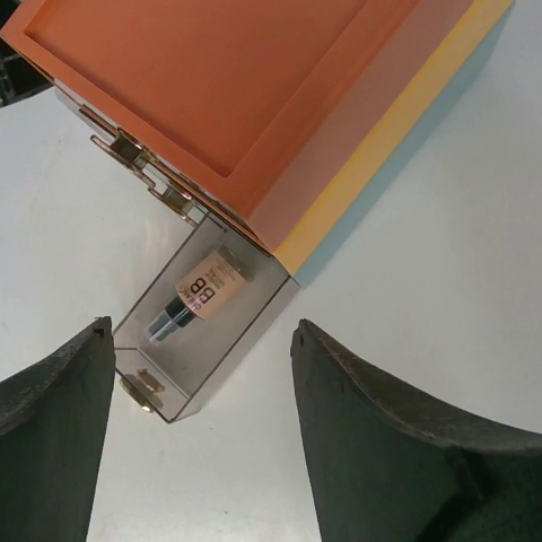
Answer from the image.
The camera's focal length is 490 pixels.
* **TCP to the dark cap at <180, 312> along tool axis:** 13.4 centimeters
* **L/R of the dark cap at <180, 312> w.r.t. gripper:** left
